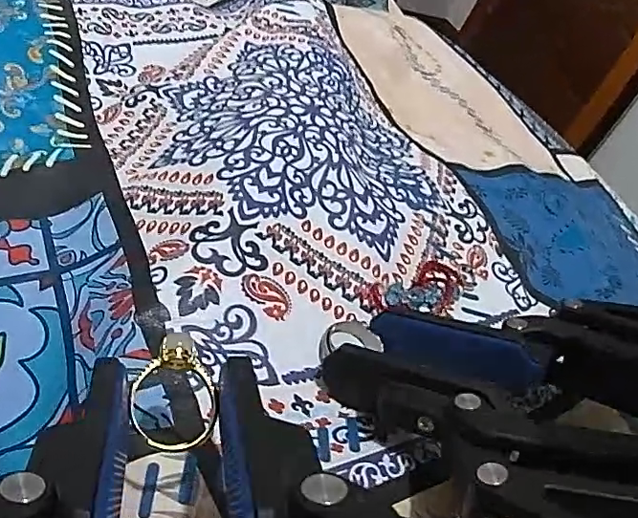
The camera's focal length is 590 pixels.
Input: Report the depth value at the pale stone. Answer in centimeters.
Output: 14.7
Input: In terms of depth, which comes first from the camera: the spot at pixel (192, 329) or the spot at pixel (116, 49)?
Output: spot at pixel (192, 329)
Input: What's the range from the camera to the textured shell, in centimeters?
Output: not in view
